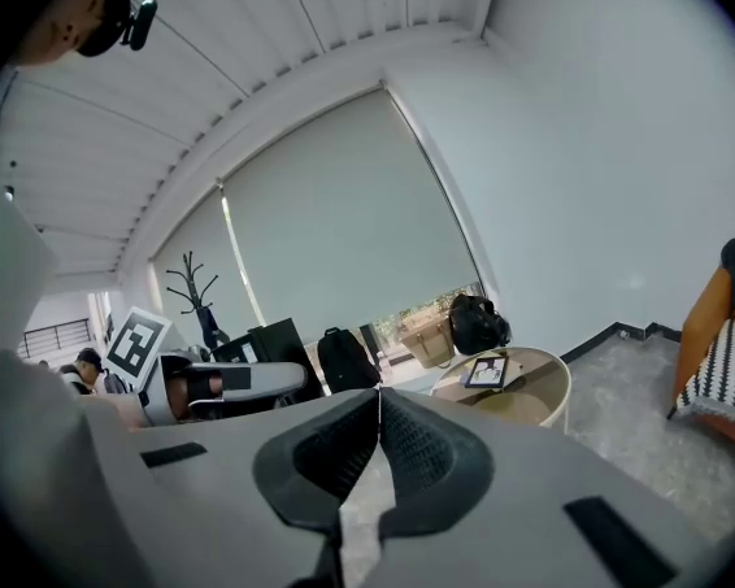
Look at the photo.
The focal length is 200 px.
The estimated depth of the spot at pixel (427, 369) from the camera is 1.310 meters.
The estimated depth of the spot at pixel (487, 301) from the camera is 1.175 meters.
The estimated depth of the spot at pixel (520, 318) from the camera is 1.072 meters.
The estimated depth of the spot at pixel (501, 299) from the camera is 1.111 meters.
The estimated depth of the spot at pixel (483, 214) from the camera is 1.072 meters.
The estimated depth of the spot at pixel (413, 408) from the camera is 0.082 meters.
